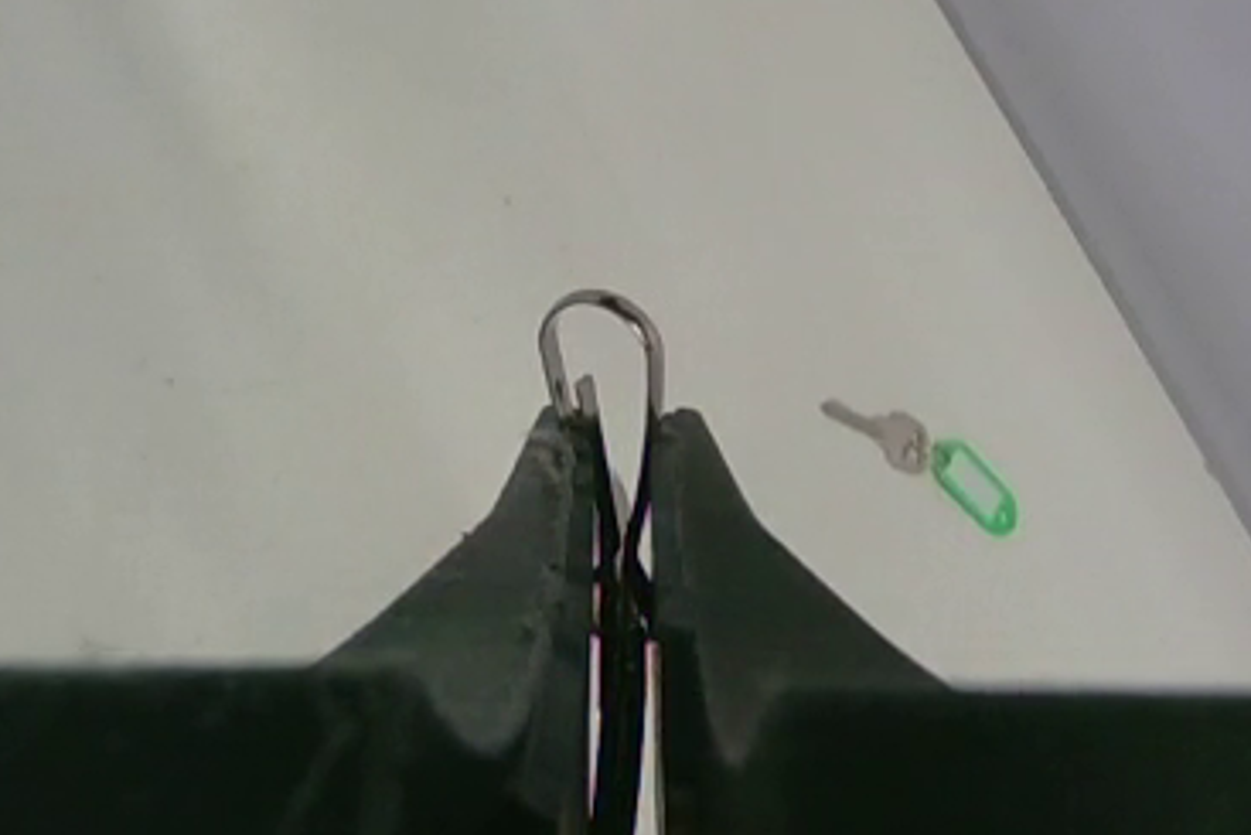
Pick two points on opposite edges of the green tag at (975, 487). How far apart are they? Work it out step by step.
True size ≈ 4.8 cm
Endpoints: (933, 446), (1013, 525)
Size in the image = √((1013 - 933)² + (525 - 446)²) = 112 px
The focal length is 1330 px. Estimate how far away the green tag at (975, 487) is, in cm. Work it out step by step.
Depth = focal length × true size / size in the image = 1330 × 4.8 / 112 = 57.0 cm
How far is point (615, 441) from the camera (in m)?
0.129
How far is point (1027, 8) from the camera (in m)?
0.690
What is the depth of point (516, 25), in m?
0.536
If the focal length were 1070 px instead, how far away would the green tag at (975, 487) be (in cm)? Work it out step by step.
Depth = focal length × true size / size in the image = 1070 × 4.8 / 112 = 45.9 cm
